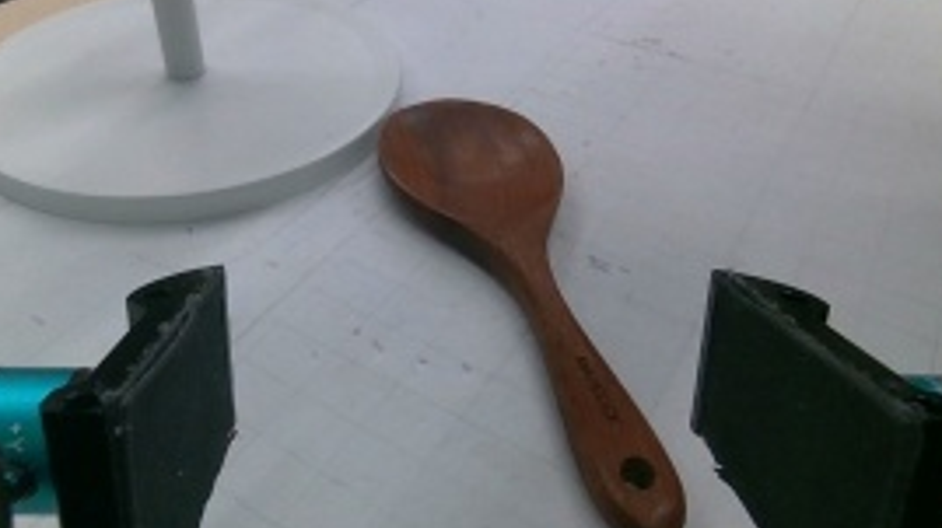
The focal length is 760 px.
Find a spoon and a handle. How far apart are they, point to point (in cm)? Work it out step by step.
Spoon: pixel (471, 166), depth ≈ 31.9 cm
Handle: pixel (625, 470), depth ≈ 20.8 cm
Difference across the image ≈ 10.5 cm
Depth difference = 31.9 − 20.8 = 11.1 cm
Distance = √(difference across the image² + depth difference²) = √(10.5² + 11.1²) = 15.3 cm
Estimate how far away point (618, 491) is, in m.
0.199
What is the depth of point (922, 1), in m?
0.478
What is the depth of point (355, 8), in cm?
45.0
